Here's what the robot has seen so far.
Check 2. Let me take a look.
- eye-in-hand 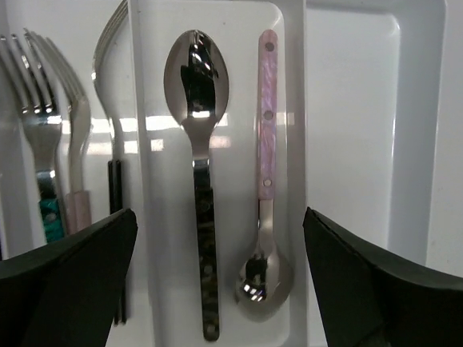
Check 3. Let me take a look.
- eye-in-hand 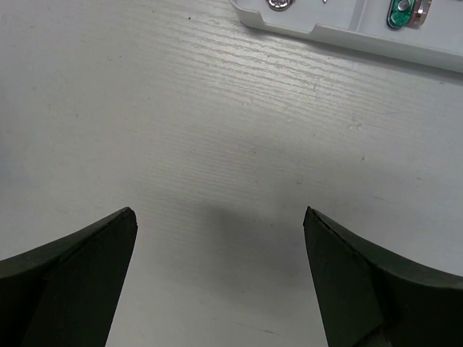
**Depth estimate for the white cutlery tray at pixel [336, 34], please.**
18.4 centimetres

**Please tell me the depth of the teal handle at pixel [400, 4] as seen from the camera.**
19.1 centimetres

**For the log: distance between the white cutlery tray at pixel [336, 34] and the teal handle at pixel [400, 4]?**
4.7 centimetres

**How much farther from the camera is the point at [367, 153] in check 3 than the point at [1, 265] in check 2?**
13.9 centimetres

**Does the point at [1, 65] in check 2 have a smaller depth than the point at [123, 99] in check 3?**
yes

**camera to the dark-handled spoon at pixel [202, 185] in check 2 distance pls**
21.4 centimetres

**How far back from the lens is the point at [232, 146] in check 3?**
23.3 centimetres

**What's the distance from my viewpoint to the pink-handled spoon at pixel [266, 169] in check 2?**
22.7 centimetres

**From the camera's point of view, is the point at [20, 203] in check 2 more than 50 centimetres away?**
no

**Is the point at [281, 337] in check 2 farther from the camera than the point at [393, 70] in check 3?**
yes

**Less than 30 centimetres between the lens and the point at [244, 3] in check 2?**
yes

